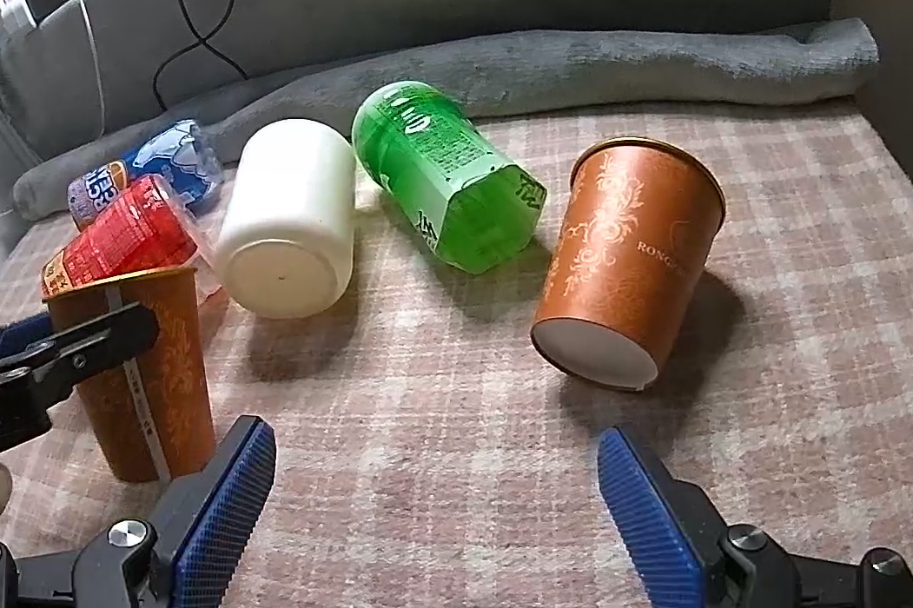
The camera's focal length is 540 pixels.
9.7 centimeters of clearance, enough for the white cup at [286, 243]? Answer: yes
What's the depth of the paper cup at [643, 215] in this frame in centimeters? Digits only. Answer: 18.7
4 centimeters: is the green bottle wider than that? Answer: yes
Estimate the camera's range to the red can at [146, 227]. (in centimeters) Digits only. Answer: 25.8
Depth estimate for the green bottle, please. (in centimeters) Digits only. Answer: 24.0
